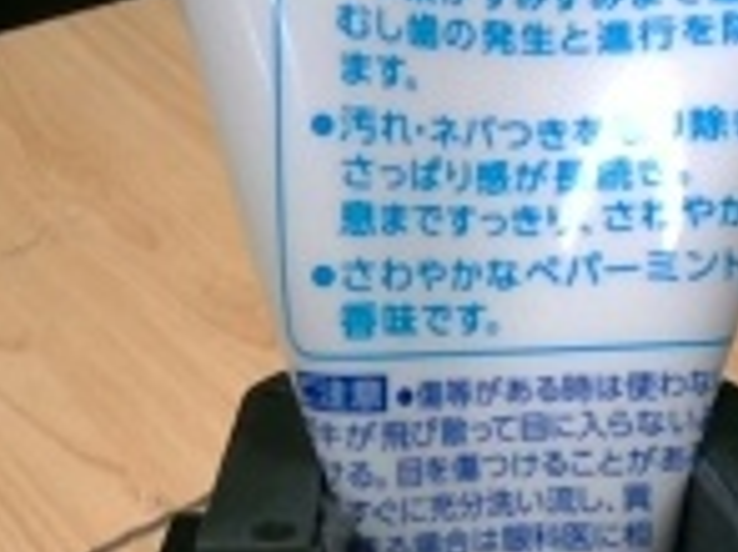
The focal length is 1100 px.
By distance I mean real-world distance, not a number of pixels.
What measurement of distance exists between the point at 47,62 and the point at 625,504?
1.456ft

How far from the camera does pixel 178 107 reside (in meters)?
0.46

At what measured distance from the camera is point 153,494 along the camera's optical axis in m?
0.29

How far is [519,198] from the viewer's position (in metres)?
0.08

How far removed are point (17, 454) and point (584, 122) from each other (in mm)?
261

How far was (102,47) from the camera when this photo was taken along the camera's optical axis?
0.49 m

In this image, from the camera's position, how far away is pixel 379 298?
0.254 feet

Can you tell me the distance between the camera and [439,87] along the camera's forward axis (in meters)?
0.07

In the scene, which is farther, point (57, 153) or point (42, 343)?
point (57, 153)

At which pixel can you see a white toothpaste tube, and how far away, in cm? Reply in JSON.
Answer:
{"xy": [499, 223], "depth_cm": 7.6}

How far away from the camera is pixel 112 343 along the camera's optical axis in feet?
1.11

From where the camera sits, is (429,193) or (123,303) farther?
(123,303)

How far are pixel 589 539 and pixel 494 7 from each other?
0.131 feet

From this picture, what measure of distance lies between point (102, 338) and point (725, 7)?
0.956ft

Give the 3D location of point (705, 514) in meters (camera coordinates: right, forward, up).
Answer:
(0.025, 0.080, -0.018)

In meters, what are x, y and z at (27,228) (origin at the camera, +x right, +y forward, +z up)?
(-0.119, 0.388, 0.016)

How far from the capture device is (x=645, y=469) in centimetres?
8.2

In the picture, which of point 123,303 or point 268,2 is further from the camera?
point 123,303
